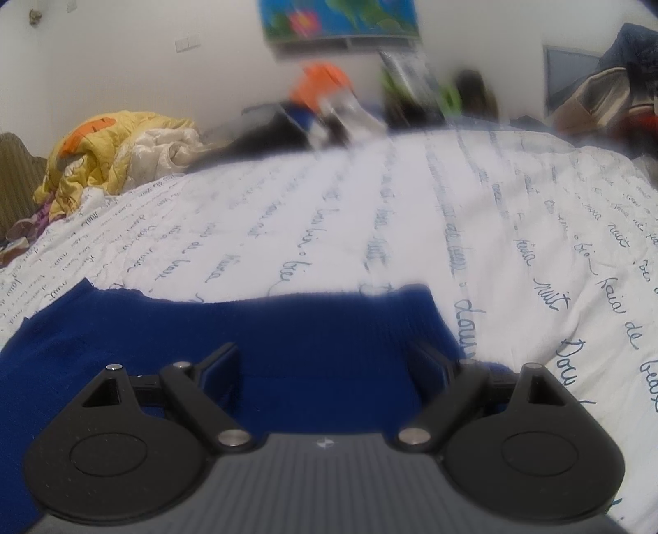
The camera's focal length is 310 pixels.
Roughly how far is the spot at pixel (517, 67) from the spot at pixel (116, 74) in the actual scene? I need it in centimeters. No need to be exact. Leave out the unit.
297
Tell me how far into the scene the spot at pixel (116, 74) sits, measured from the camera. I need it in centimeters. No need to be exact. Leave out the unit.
142
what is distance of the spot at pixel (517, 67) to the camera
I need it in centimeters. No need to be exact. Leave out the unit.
162
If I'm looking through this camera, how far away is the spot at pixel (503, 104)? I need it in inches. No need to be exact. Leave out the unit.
76
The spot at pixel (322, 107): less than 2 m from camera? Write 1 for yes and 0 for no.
1
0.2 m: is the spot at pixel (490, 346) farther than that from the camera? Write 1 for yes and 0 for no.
0
